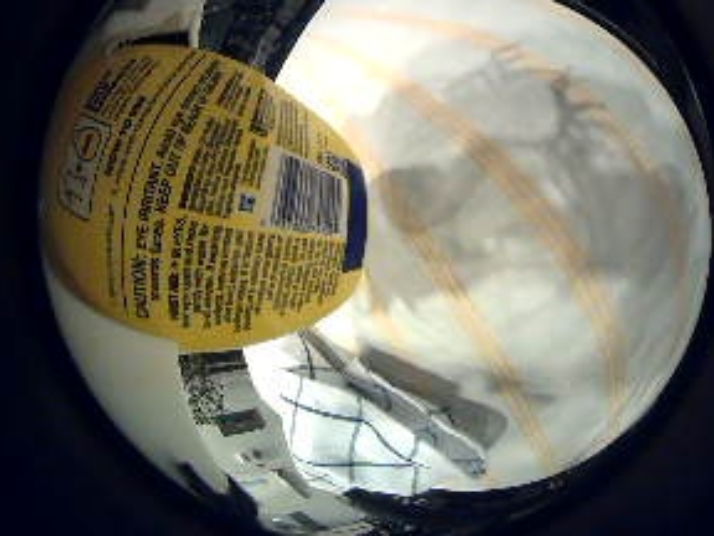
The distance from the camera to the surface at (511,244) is eight centimetres.
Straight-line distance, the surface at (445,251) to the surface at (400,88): thirteen centimetres.
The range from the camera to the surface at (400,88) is ten centimetres.
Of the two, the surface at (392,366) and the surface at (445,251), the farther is the surface at (392,366).
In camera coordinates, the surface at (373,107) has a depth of twelve centimetres.
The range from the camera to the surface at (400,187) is twelve centimetres.
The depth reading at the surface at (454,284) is ten centimetres.
